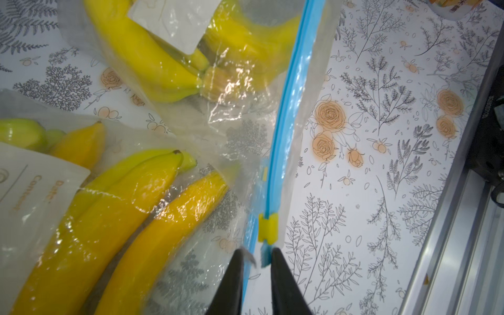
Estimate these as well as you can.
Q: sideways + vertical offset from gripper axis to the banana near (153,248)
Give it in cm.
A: In the gripper's frame, pointing the fingers straight at the banana near (153,248) calls for a shift of 7.2 centimeters left and 2.3 centimeters down.
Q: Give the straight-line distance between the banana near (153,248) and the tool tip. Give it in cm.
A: From the fingertips, the distance to the banana near (153,248) comes to 7.8 centimeters.
